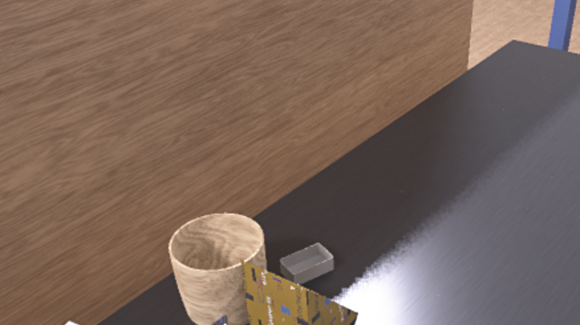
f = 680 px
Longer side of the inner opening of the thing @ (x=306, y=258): 0.065 meters
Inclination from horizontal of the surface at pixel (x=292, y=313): 90 degrees
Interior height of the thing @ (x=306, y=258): 0.020 meters
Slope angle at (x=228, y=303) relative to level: 87 degrees
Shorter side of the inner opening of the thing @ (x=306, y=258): 0.038 meters
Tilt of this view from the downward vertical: 59 degrees
